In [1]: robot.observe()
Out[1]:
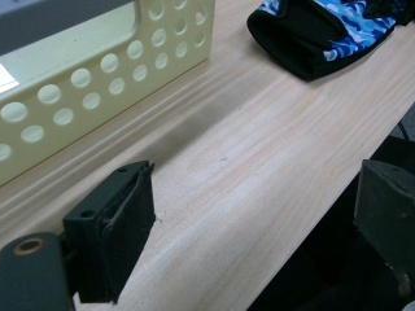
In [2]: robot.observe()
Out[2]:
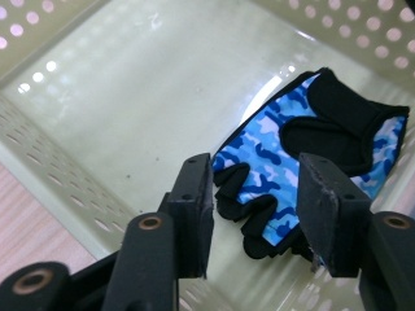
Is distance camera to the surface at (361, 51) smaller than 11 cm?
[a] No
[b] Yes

[a] No

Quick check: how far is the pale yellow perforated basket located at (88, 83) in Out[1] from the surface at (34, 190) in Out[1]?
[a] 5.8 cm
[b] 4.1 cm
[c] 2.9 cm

[a] 5.8 cm

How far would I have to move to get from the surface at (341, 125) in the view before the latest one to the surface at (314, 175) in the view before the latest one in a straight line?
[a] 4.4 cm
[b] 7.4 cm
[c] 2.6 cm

[a] 4.4 cm

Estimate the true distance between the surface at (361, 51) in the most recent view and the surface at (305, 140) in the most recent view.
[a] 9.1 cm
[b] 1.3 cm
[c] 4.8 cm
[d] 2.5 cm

[a] 9.1 cm

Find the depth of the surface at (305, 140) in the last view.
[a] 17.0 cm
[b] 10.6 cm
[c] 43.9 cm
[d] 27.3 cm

[a] 17.0 cm

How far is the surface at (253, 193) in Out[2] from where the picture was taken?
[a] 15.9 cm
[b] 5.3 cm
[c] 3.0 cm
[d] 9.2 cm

[a] 15.9 cm

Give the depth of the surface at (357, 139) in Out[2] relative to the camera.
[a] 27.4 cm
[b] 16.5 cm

[b] 16.5 cm

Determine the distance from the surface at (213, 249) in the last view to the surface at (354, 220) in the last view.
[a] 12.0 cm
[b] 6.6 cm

[a] 12.0 cm

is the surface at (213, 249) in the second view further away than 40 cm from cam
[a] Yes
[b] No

[b] No

